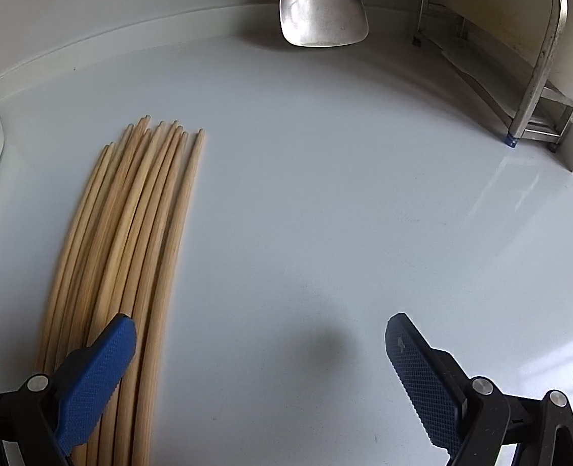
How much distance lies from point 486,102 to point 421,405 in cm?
27.7

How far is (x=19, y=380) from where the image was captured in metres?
0.10

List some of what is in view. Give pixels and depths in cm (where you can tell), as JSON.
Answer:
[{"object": "metal rack", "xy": [533, 43]}, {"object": "steel spatula", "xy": [322, 10], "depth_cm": 25.8}, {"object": "chopsticks", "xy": [127, 237], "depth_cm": 15.3}]

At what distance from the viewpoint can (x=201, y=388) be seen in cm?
11.5

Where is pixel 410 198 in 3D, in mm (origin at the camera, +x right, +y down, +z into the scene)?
(75, -20, 176)

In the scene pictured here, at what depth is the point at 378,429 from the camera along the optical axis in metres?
0.10

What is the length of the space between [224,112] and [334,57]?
0.494 ft

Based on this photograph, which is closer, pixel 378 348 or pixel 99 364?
pixel 99 364

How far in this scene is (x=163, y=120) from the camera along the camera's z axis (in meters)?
0.22

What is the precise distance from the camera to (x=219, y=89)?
9.81 inches

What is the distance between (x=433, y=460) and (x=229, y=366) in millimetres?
99

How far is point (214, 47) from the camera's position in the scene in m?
0.31

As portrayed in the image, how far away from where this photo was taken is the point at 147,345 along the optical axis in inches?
4.72

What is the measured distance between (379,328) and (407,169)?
109mm

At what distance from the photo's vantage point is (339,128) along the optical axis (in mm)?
214

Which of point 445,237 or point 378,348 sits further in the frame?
point 445,237

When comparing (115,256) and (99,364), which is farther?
(115,256)

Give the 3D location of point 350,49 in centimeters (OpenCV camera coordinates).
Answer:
(7.7, -20.8, 30.7)
